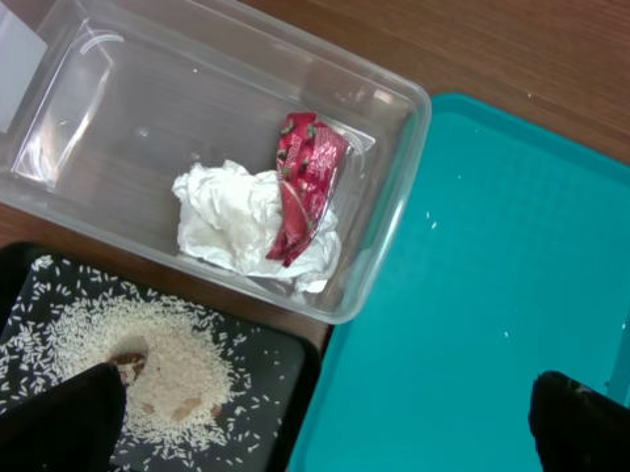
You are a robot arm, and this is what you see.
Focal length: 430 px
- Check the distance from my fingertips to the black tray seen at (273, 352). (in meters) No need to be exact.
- Estimated at 0.30m.
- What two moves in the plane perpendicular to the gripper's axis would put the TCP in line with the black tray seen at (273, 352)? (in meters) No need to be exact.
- Go 0.05m to the left and 0.19m down.
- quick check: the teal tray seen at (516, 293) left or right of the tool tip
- Right, I think.
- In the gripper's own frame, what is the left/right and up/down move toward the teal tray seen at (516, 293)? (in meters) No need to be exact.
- You'd move 0.18m to the right and 0.16m down.
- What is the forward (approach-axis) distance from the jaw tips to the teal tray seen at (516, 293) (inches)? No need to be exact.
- About 11in along the axis.
